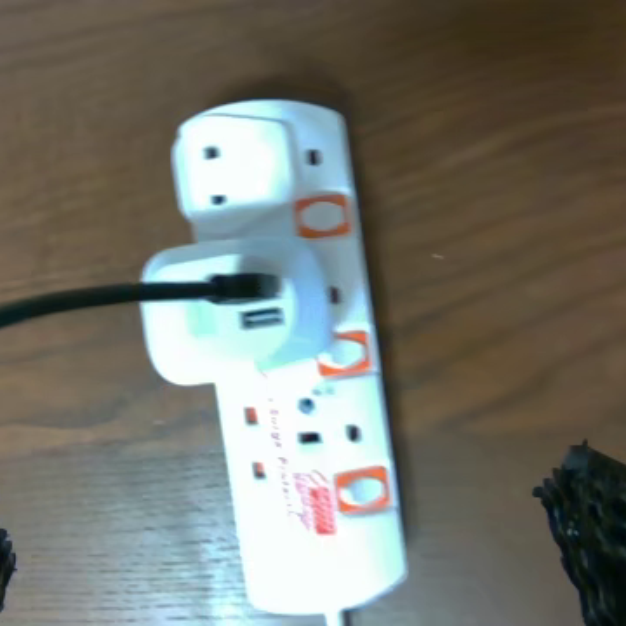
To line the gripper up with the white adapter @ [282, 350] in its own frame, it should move 0.4 inches right and 0.8 inches down.
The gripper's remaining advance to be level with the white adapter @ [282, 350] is 3.8 inches.
